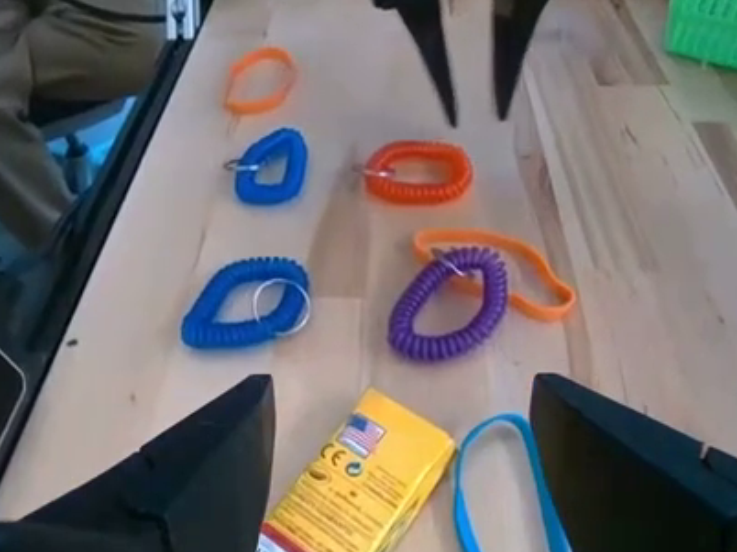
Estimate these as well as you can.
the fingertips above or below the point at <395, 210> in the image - Below
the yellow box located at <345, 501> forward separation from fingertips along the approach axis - 0.06 metres
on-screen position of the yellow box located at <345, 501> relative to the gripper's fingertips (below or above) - Below
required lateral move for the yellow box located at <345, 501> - Left
